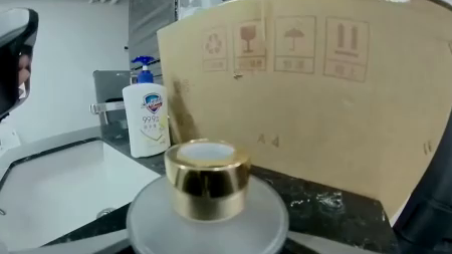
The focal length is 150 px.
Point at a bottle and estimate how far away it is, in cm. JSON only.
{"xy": [145, 98], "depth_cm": 26.5}
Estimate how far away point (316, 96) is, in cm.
15.6
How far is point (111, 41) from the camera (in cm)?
173.8
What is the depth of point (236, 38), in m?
0.186
